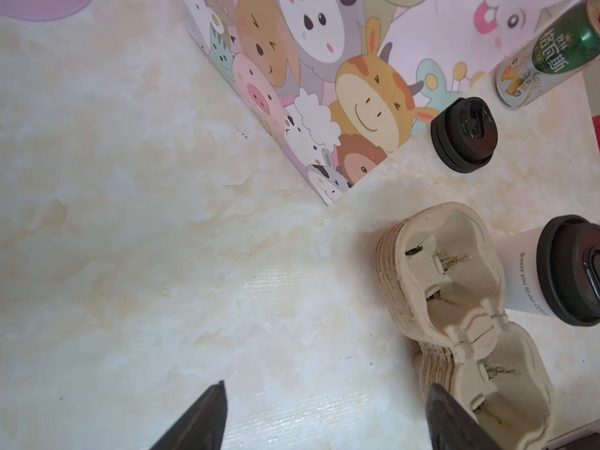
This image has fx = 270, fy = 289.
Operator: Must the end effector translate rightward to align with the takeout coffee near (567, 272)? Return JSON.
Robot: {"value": true}
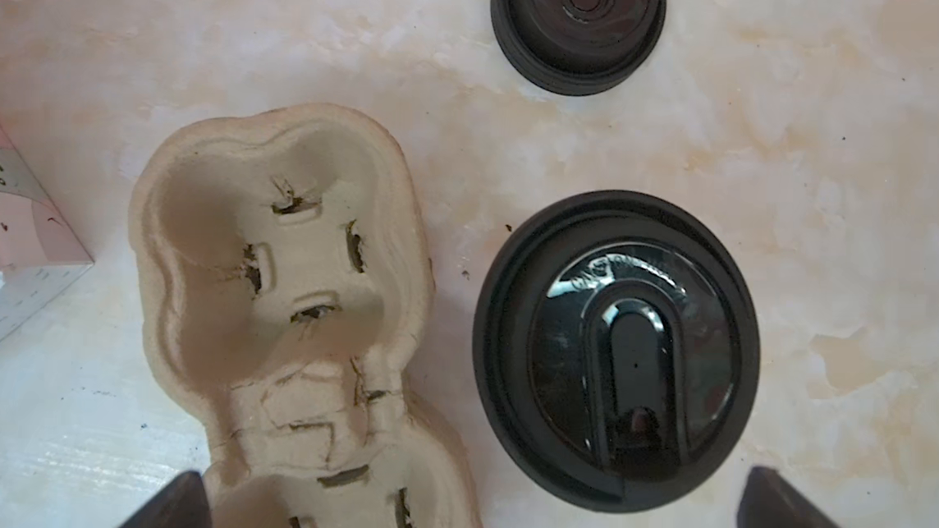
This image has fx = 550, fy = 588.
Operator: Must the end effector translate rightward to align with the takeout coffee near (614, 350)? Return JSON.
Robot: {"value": true}
